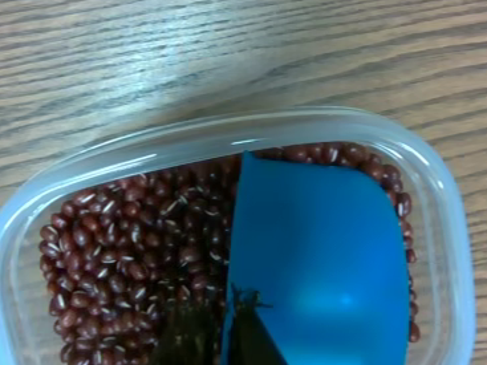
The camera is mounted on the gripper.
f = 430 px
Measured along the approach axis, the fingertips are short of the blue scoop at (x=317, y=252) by 2.7 cm.
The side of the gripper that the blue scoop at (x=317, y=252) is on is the right.
